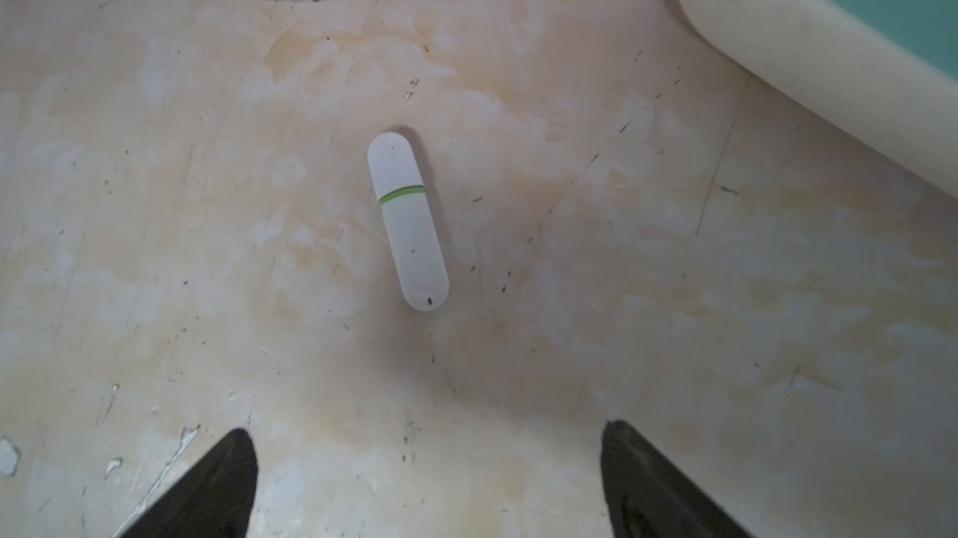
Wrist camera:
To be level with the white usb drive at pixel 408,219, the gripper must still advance 66 millimetres.
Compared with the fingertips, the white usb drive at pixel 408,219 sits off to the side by 8 millimetres left.
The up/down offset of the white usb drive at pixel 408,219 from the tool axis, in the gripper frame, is 23 millimetres up.
